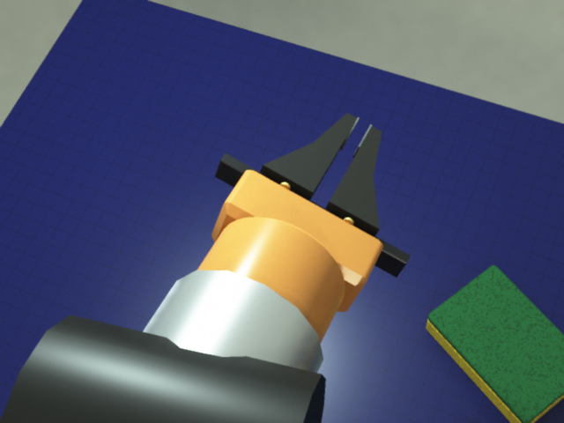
If you stretched a string from the spot at pixel (x=530, y=351) straight to the spot at pixel (x=174, y=341), how long would it be?
~35.2 cm.
Need depth of the spot at pixel (x=463, y=130) from the camera.
~75.5 cm.
Going by depth from the camera, is the spot at pixel (x=189, y=393) the nearer one relative to the spot at pixel (x=457, y=39)? True or false?
True.
Could you tell me how far apart the spot at pixel (x=457, y=39) and the spot at pixel (x=463, y=130) really are?
~94.0 cm.
